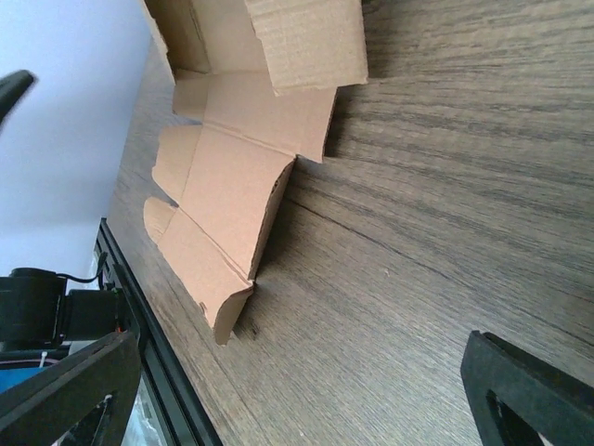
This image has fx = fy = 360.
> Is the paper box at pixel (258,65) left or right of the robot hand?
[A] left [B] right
A
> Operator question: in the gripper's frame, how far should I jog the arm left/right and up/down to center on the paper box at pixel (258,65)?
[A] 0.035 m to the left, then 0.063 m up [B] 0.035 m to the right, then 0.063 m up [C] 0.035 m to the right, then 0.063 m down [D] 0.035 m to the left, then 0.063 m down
A
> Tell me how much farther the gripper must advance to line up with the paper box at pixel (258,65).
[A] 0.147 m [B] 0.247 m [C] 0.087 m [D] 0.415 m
B
